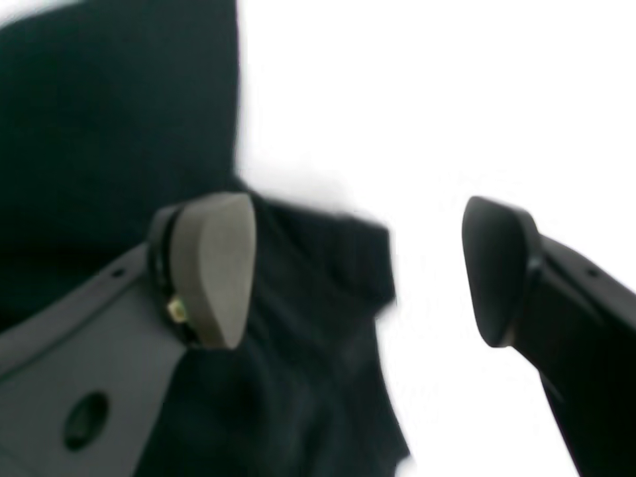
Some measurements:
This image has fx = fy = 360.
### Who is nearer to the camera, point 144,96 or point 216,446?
point 144,96

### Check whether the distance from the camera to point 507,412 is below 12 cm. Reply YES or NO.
NO

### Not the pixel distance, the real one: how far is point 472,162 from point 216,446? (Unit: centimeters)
19.5

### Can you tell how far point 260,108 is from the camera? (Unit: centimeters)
18.2

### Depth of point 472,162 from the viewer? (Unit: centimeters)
17.9

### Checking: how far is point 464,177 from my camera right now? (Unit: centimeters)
18.0

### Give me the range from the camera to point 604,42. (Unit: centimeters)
17.1

